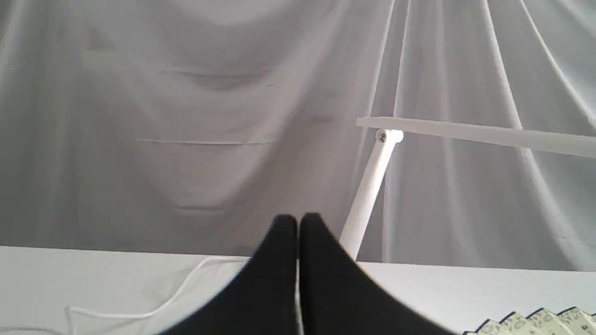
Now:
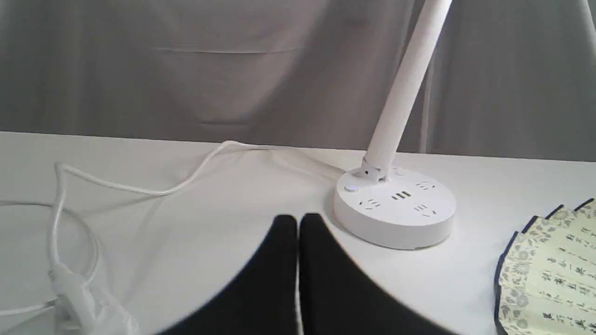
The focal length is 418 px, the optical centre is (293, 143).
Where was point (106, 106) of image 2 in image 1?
[87, 192]
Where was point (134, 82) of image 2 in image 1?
[116, 170]
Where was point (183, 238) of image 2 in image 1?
out of view
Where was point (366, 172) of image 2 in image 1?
hidden
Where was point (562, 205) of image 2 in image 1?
[490, 321]
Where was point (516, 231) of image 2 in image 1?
out of view
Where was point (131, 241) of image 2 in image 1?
out of view
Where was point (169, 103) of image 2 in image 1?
[149, 190]
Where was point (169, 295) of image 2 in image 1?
out of view
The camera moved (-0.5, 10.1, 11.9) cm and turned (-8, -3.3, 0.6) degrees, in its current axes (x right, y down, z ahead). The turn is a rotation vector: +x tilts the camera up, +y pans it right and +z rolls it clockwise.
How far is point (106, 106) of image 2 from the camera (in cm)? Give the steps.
Match in image 1: (87, 192)
Lens distortion: small
Without the rotation = (87, 192) rotated by (8, 3.3, -0.6) degrees = (118, 135)
Shift in y = 135 − 106 = 29 px
Pixels from centre = 135 − 143 = -8 px
Depth = (focal length × move down − pixels from centre × move ahead) / shift = (418 × 10.1 − (-8) × 11.9) / 29 = (4221.8 − (-95.2)) / 29 = 4317 / 29 = 148.9 cm
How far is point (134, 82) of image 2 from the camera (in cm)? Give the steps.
Match in image 1: (116, 170)
Lens distortion: small
Without the rotation = (116, 170) rotated by (8, 3.3, -0.6) degrees = (144, 113)
Shift in y = 113 − 82 = 31 px
Pixels from centre = 113 − 143 = -30 px
Depth = (focal length × move down − pixels from centre × move ahead) / shift = (418 × 10.1 − (-30) × 11.9) / 31 = (4221.8 − (-357)) / 31 = 4578.8 / 31 = 147.7 cm
